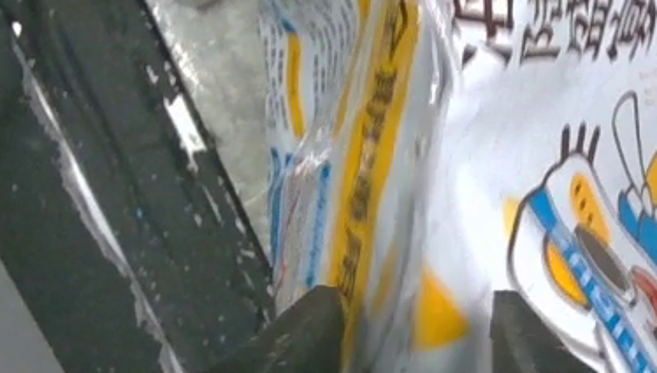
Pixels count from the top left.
Question: How far back from the lens is the bag at <527, 53>, in centimetres?
Answer: Approximately 16 cm.

Question: How far back from the lens is pixel <141, 282>, in centimetres?
Answer: Approximately 41 cm.

Question: How far back from the lens is pixel <540, 6>, in centimetres?
Answer: Approximately 16 cm.

